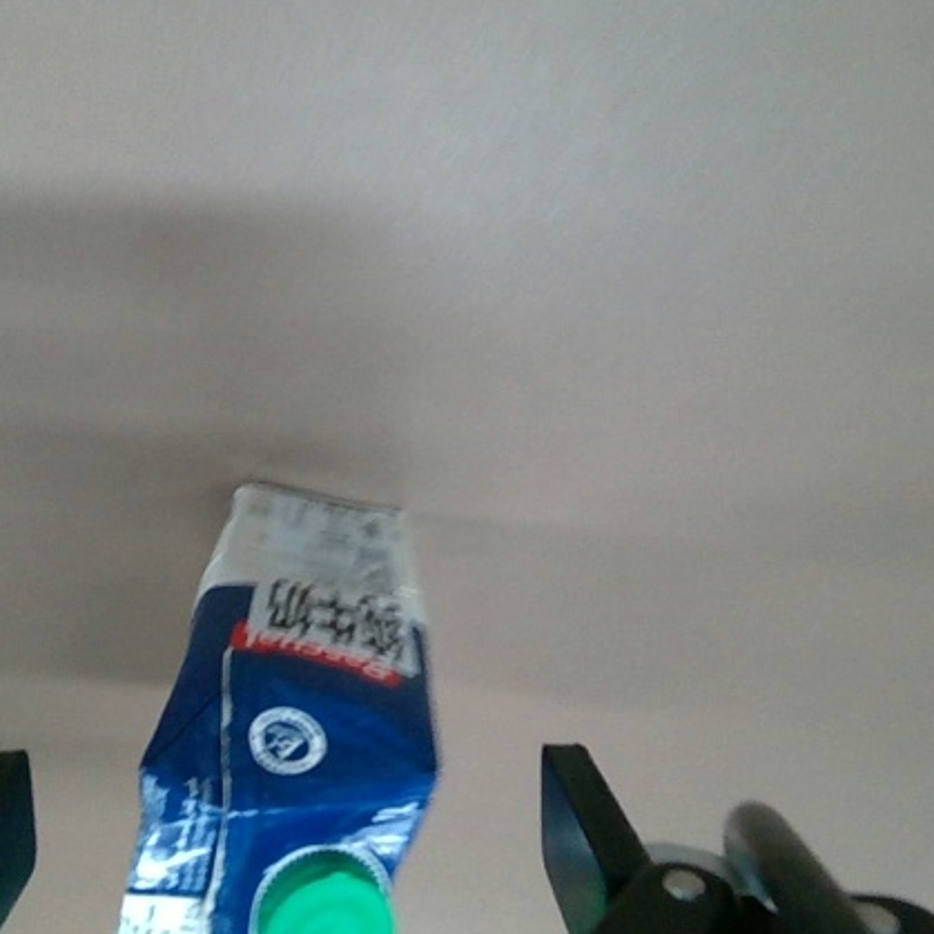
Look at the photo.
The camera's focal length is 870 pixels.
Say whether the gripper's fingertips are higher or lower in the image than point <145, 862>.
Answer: Higher
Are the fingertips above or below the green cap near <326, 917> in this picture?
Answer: Above
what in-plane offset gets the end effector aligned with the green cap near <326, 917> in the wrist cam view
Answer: Right 0.01 m, down 0.05 m
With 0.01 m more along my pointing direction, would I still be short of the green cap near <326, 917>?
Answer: Yes
